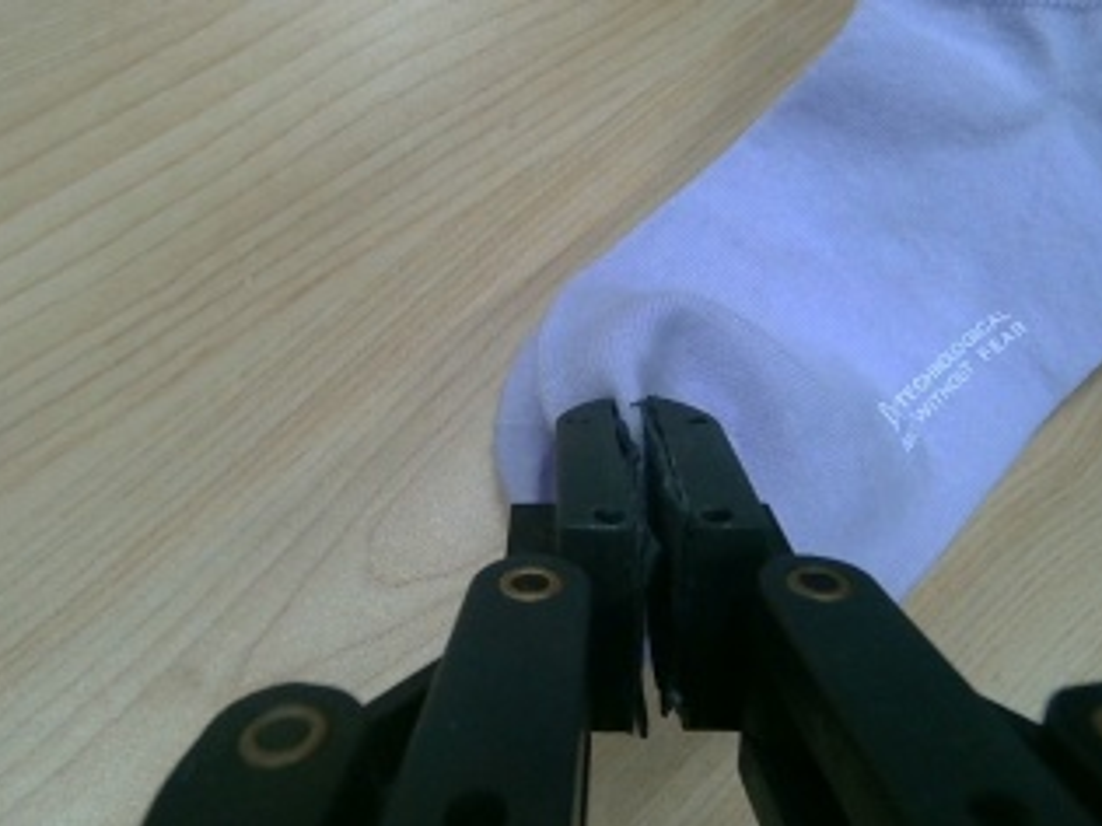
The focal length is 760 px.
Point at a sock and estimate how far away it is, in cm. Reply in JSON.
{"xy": [988, 194], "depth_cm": 17.4}
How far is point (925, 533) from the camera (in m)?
0.140
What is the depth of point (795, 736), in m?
0.068
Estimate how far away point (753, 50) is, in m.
0.193
